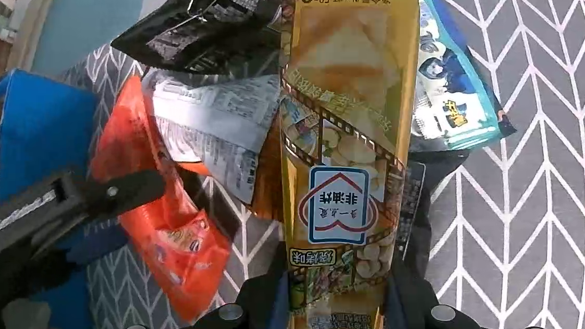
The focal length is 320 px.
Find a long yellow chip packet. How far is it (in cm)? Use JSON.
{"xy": [351, 20], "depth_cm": 7.9}
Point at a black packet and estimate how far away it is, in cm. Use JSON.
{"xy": [215, 22], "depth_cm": 13.9}
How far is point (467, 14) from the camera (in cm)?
16.8
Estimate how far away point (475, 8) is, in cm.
16.7
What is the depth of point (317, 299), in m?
0.10
